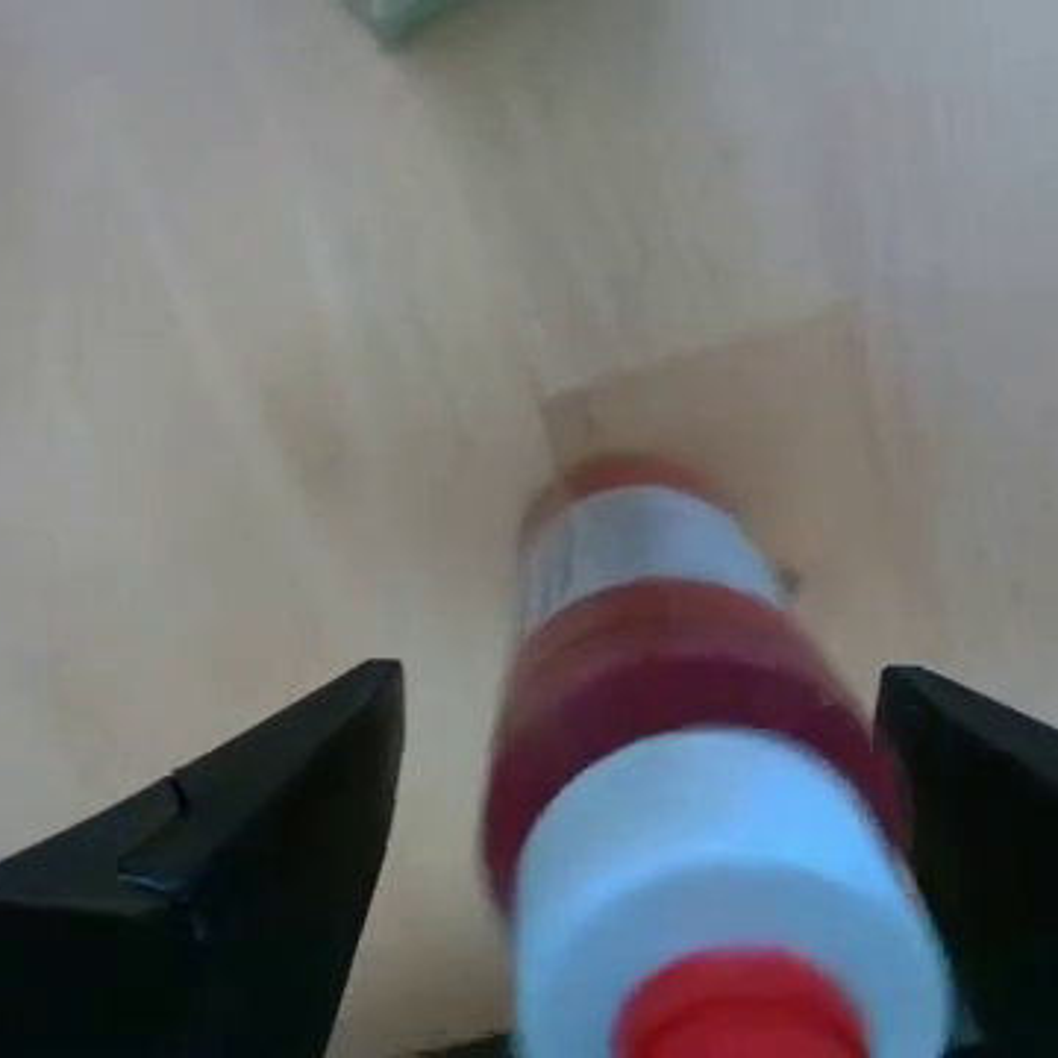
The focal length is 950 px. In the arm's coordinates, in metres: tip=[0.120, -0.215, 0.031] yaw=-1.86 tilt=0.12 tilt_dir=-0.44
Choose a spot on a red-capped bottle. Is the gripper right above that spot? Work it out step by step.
Red-capped bottle: pixel (695, 786)
Where the gripper would land: (608, 595)
Gap right in the picture ≈ -0.001 m
Gap up in the picture ≈ 0.014 m (measured parallel to the ground, though from here the point appears below the landing spot)
Picture right, in the arm's axes = (cos(yaw), sin(yaw)) = (cos(-1.86), sin(-1.86)) = (-0.285, -0.958)
Picture up, in the arm's axes = (-sin(yaw), cos(yaw)) = (0.958, -0.285)
Move = gap right · picture right + gap up · picture up = -0.001 · (-0.285, -0.958) + 0.014 · (0.958, -0.285) = (0.014, -0.003) m
Target = tip + move = (0.120, -0.215) + (0.014, -0.003) = (0.134, -0.218) m
Distance to move = √(0.014² + (-0.003)²) = 0.014 m
Lined up (within 0.02 m)? 0.014 < 0.02, so yes
